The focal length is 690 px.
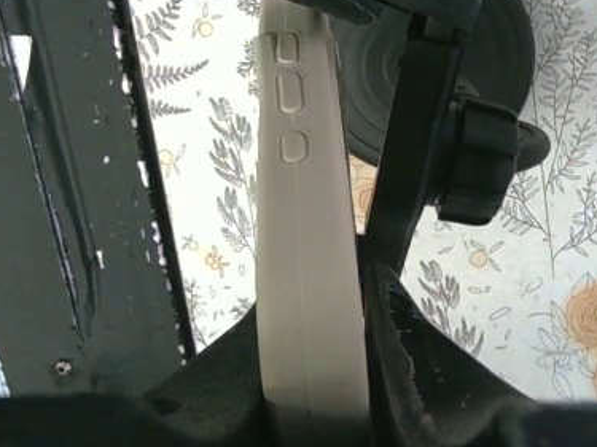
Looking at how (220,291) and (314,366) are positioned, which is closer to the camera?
(314,366)

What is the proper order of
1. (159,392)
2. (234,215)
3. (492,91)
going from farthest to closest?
(234,215) > (492,91) > (159,392)

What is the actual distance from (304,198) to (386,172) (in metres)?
0.045

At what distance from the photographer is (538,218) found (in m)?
0.355

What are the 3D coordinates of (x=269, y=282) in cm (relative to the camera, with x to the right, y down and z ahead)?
(-0.3, 0.7, 8.8)

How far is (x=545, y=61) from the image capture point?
0.327m

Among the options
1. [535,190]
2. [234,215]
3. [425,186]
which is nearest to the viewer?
[425,186]

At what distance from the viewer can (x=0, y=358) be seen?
438mm

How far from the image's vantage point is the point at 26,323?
42.6cm

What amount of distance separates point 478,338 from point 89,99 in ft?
0.819

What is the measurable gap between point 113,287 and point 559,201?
0.254 meters

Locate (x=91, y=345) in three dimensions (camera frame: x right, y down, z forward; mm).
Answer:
(-123, 73, 424)

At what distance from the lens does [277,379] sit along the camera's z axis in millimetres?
84

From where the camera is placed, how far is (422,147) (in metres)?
0.131

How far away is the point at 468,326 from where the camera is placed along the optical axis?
384mm

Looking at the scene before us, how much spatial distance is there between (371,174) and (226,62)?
94 mm

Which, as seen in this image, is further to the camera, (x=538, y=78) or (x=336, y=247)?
(x=538, y=78)

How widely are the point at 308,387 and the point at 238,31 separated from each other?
291 mm

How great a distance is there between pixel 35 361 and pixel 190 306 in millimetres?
106

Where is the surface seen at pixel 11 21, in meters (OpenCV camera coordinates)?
(-0.149, -0.106, 0.364)

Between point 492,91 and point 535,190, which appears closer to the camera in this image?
point 492,91

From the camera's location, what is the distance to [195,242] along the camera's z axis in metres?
0.393

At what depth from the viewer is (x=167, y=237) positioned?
398 mm
